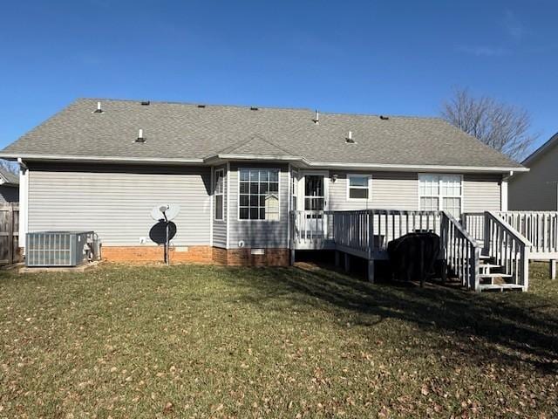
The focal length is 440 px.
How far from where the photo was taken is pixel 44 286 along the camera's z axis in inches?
340

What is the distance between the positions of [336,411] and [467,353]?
6.87 ft

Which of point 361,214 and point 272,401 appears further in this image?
point 361,214

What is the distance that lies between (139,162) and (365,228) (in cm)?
659

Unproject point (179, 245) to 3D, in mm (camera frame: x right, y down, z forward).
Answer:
(-2912, 1056, 12906)

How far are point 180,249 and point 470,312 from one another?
838cm

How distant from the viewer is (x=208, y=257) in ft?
42.7

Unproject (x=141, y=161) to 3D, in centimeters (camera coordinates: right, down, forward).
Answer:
(-379, -134, 1221)

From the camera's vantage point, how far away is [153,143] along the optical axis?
42.8 feet

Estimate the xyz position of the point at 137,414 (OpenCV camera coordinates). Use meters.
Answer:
(-1.13, 1.63, 3.54)

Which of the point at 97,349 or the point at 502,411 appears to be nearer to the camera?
the point at 502,411

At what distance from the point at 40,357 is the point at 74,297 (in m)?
3.11

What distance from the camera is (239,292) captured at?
8.16 metres

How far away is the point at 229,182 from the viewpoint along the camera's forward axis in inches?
468

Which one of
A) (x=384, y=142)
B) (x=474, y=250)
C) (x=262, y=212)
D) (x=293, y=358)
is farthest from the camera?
(x=384, y=142)

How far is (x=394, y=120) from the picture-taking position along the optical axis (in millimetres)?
17141

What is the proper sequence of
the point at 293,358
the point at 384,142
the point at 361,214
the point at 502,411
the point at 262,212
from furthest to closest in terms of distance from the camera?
the point at 384,142, the point at 262,212, the point at 361,214, the point at 293,358, the point at 502,411

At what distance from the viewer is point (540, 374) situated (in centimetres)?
429

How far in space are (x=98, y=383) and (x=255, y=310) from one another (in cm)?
301

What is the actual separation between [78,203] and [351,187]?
8.09 metres

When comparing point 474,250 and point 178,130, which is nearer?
point 474,250

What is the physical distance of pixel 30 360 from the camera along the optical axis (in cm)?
464

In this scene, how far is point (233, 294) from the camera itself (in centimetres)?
799
